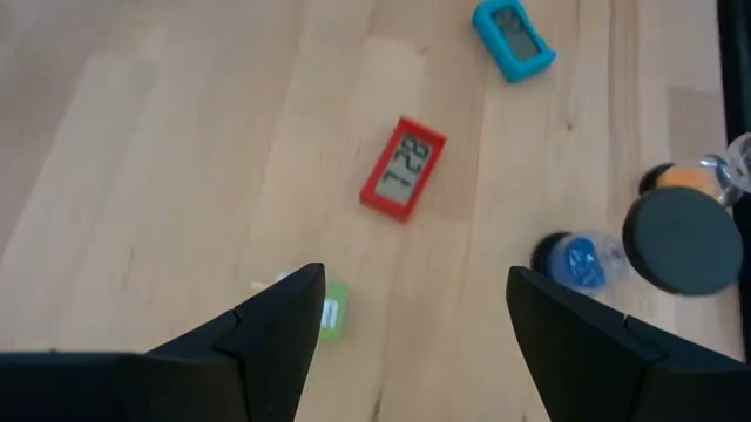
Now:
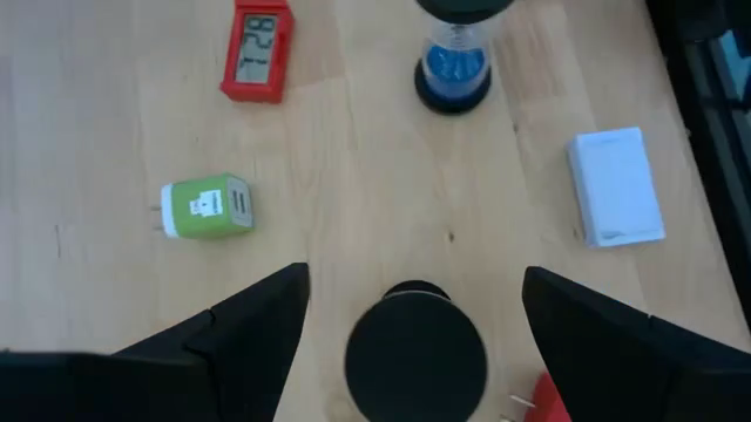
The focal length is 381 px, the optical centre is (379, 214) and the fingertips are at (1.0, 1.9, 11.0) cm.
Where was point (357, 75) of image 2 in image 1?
[482, 225]
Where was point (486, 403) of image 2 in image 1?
out of view
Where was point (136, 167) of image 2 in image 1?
[241, 233]
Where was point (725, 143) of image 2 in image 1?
out of view
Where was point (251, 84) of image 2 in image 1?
[388, 200]
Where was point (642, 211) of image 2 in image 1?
out of view
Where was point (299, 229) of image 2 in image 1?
[382, 350]
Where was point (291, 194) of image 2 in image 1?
[386, 315]
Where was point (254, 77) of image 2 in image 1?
[392, 194]
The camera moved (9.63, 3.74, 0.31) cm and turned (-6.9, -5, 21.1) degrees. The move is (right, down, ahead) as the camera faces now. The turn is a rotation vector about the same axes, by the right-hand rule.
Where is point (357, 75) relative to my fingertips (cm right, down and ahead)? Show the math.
In image 1: (482, 225)
Lens distortion: small
With the camera's turn undone = (482, 225) rotated by (6.9, 5, -21.1) degrees = (508, 134)
Disparity in x = 508 − 357 = 151 px
Pixels from centre = 508 − 379 = 129 px
Depth = (focal length × move right − pixels from centre × move ahead) ÷ disparity = (381 × 9.63 − 129 × 0.31) ÷ 151 = (3669.03 − 39.99) ÷ 151 = 3629.04 ÷ 151 = 24.0 cm
Right of the camera = (x − centre x) × depth ÷ focal length = (357 − 379) × 24.0 ÷ 381 = -1.4 cm
Down from the camera = (y − centre y) × depth ÷ focal length = (75 − 214) × 24.0 ÷ 381 = -8.8 cm
From the fingertips = (right, down, depth) − fingertips = (-1.4, -8.8, 24.0) − (1.0, 1.9, 11.0) = (-2.4, -10.7, 13.0) cm
Is that point where the fingertips would close? no
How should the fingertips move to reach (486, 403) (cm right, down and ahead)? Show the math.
In image 1: out of view, so can't triangulate
Depth by eye ≈ 20.8 cm
Right of the camera = (x − centre x) × depth ÷ focal length = (486 − 379) × 20.8 ÷ 381 = 5.8 cm
Down from the camera = (y − centre y) × depth ÷ focal length = (403 − 214) × 20.8 ÷ 381 = 10.3 cm
From the fingertips = (right, down, depth) − fingertips = (5.8, 10.3, 20.8) − (1.0, 1.9, 11.0) = (4.8, 8.4, 9.8) cm
Is that point where the fingertips would close? no
